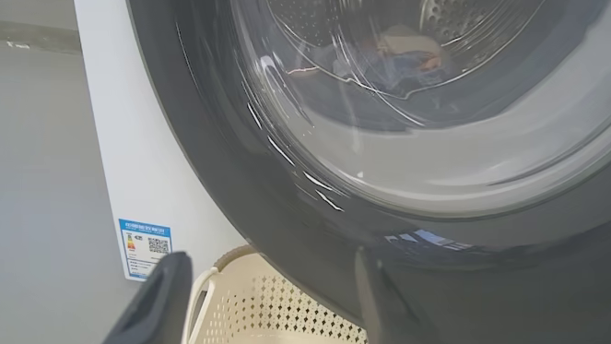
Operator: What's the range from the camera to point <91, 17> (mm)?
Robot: Somewhere near 407 millimetres.
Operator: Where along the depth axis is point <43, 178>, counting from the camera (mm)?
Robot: The depth is 737 millimetres.
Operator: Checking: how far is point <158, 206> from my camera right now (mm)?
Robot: Close to 527 millimetres.
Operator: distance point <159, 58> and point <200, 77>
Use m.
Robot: 0.037 metres
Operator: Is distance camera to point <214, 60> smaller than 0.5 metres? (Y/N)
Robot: Y
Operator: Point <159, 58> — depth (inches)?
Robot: Depth: 14.8 inches.
